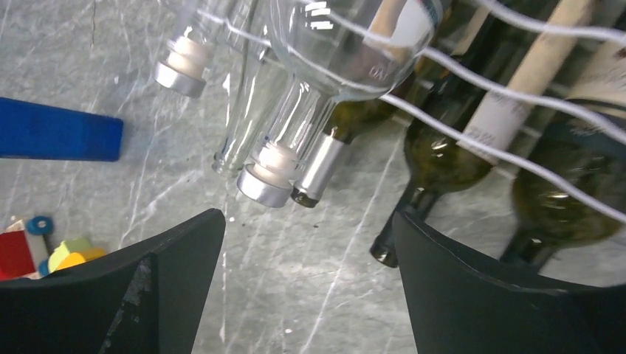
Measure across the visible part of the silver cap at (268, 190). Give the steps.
True size ≈ 3.2 cm
Opposite edges: (240, 174), (286, 201)
Size in pixels = √((286 - 240)² + (201 - 174)²) = 53 px
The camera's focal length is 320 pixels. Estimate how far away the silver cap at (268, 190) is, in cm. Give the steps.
Distance = focal length · true size / size in pixels = 320 · 3.2 / 53 = 19.3 cm
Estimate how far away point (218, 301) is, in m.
0.388
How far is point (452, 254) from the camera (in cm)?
8.9
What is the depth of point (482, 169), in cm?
24.3
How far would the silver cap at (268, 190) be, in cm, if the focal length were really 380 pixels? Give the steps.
Distance = focal length · true size / size in pixels = 380 · 3.2 / 53 = 22.9 cm
